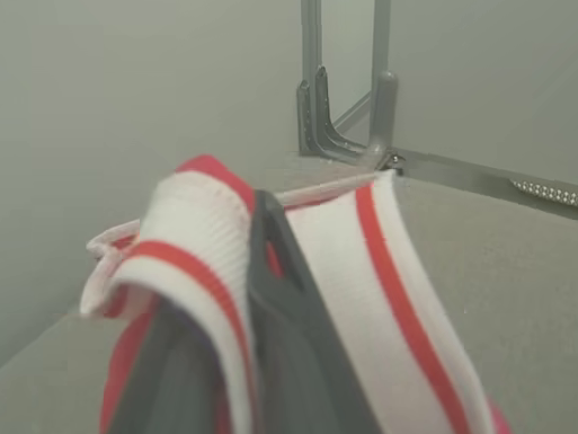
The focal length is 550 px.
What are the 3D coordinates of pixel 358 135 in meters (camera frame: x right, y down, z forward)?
(0.153, -0.180, 1.221)

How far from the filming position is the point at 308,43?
3.350ft

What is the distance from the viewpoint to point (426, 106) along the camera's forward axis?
1051 millimetres

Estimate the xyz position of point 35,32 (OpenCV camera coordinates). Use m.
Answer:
(-0.278, -0.203, 0.575)

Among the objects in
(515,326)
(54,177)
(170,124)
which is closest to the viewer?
(515,326)

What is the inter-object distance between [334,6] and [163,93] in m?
0.45

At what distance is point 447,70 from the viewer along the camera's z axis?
3.224 ft

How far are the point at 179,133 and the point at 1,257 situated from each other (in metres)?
0.31

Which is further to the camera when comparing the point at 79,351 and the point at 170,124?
the point at 170,124

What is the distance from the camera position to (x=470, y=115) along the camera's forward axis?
3.324 ft

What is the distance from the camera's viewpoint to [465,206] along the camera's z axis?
509 millimetres

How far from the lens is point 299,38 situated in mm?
1001

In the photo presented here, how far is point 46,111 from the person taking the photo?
0.62 m

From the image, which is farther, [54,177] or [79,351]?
[54,177]

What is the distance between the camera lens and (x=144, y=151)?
2.537 feet

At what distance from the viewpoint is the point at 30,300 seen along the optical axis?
0.70 meters

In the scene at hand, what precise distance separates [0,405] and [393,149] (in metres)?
0.91

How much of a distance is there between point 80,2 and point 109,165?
21.7 centimetres

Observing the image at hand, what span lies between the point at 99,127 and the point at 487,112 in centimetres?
66.9

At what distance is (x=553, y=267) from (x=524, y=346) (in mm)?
92

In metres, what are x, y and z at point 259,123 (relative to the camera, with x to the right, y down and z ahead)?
(-0.052, -0.169, 0.985)

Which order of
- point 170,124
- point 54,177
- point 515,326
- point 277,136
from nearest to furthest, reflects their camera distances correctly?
point 515,326
point 54,177
point 170,124
point 277,136
